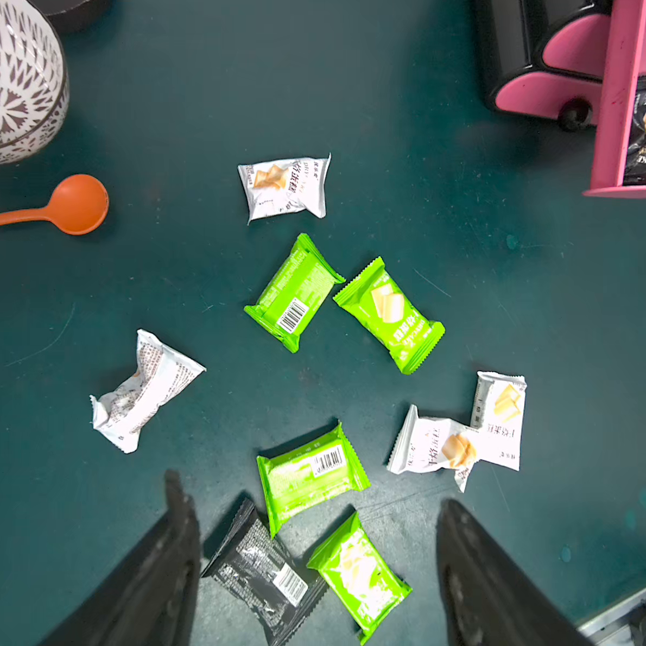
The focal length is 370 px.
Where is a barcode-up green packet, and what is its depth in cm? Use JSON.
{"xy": [320, 471], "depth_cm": 27.7}
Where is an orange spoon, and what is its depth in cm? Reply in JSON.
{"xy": [77, 209], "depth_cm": 26.4}
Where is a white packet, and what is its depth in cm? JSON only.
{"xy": [168, 369], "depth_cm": 25.1}
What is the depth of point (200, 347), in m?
0.285
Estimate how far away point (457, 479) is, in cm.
30.1
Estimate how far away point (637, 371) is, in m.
0.390
